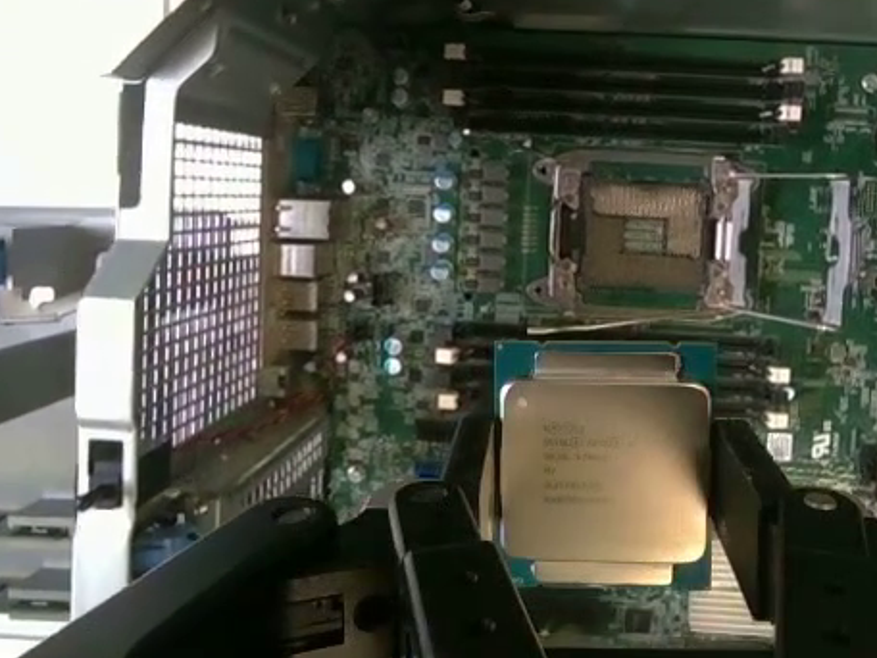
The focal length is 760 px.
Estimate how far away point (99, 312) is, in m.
0.21
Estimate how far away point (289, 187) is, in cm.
34.4
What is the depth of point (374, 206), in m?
0.36
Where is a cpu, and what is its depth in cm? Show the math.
Position in the image: (601, 462)
Opposite edges: (597, 585), (603, 343)
Span in the image = sqrt((603 - 597)**2 + (585 - 343)**2) = 242 px
Actual span ~ 4.4 cm
Depth = focal length * actual span / span in the image = 760 * 4.4 / 242 = 13.8 cm
